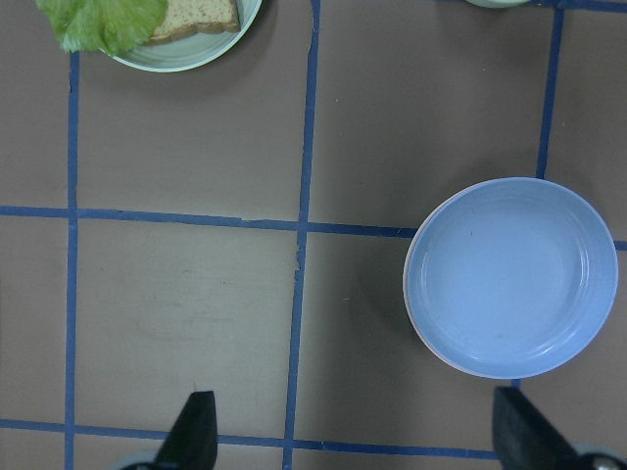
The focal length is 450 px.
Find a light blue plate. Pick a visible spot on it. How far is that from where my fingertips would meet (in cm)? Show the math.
Where the fingertips would meet: at (351, 399), depth ≈ 16.0 cm
Light blue plate: at (510, 276), depth ≈ 47.8 cm
Forward = object depth - fingertip depth = 47.8 - 16.0 = 31.8 cm
Right of the fingertips ≈ 19.3 cm
Down from the fingertips ≈ -1.6 cm
Straight-line distance = √(forward² + right² + down²) = √(31.8² + 19.3² + (-1.6)²) = 37.2 cm
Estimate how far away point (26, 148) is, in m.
0.47
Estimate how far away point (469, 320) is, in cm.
48.1
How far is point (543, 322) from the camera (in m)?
0.48
